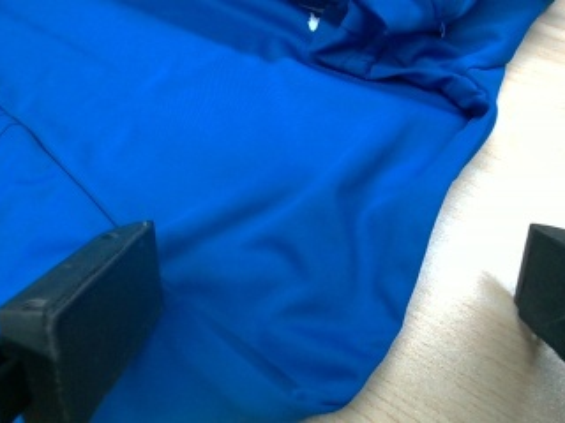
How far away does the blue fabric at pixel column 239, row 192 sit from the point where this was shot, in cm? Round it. 11 centimetres
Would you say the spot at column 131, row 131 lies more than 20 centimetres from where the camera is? no
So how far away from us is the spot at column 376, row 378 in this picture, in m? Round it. 0.09 metres
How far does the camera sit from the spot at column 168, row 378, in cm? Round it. 9 centimetres
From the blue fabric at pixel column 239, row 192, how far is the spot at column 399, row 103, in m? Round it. 0.06 metres
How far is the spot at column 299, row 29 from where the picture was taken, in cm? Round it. 15 centimetres
